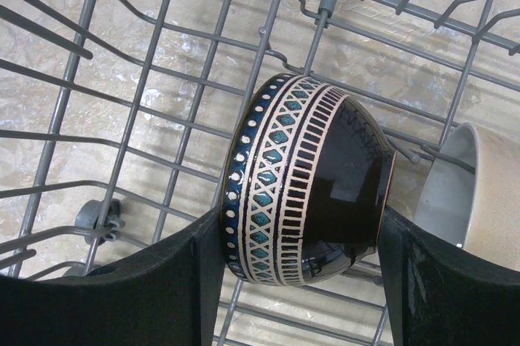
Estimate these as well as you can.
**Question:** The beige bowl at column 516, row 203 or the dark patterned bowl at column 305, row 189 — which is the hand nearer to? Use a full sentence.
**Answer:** Checking the beige bowl at column 516, row 203 against the dark patterned bowl at column 305, row 189, the one nearer my gripper is the dark patterned bowl.

